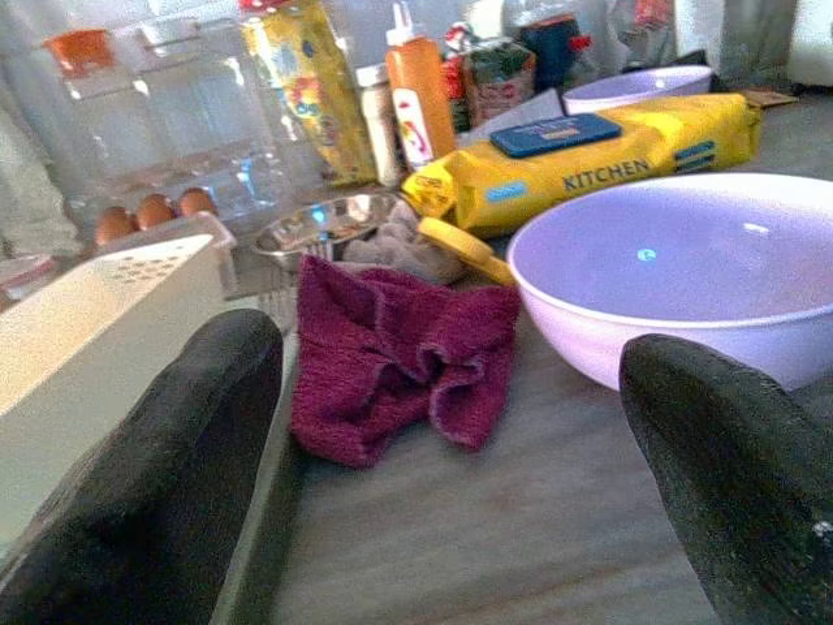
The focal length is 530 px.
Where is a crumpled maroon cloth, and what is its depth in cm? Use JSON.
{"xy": [397, 356], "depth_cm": 24.1}
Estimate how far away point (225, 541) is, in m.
0.07
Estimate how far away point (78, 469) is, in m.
0.06
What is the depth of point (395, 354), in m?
0.24
